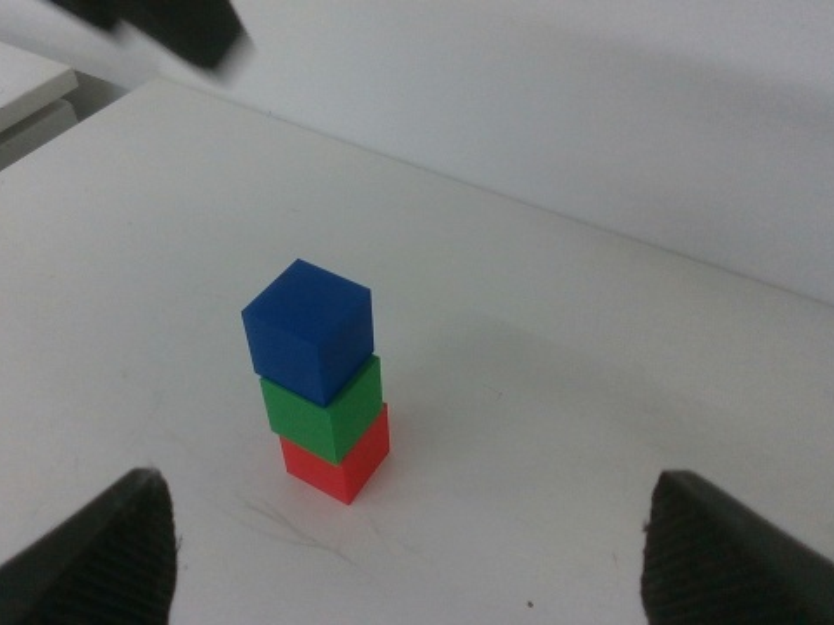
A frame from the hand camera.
> width of the blue cube at 306,320?
A. 4 centimeters
B. 7 centimeters
B
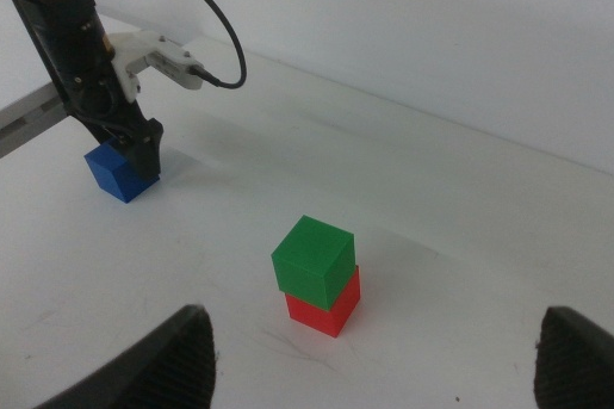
> width of the green cube at 315,255?
A. 10 centimeters
B. 7 centimeters
C. 22 centimeters
D. 15 centimeters
B
